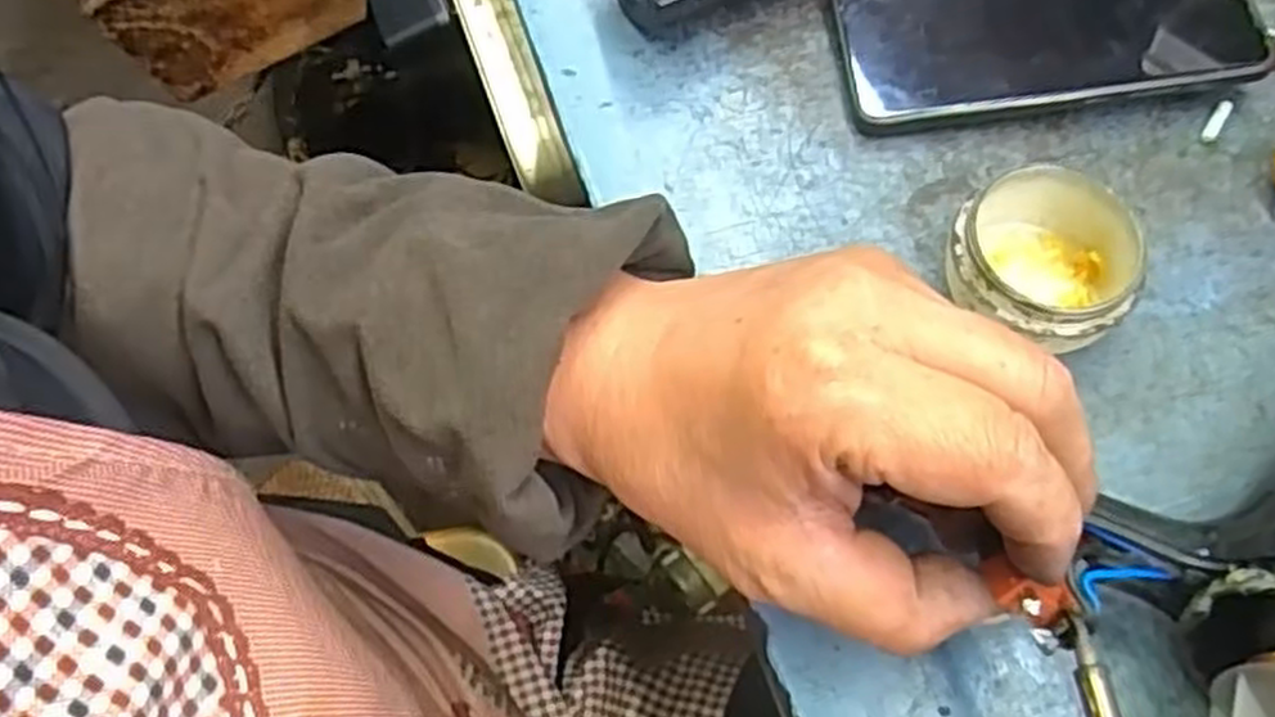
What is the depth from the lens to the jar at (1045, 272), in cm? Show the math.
Opposite edges: (961, 208), (1135, 301)
Physical size parallel to the image plane ≈ 6.8 cm
Size in the image = √((1135 − 961)² + (301 − 208)²) = 197 px
Focal length ≈ 980 px
Depth = focal length × physical size / size in the image = 980 × 6.8 / 197 = 33.8 cm
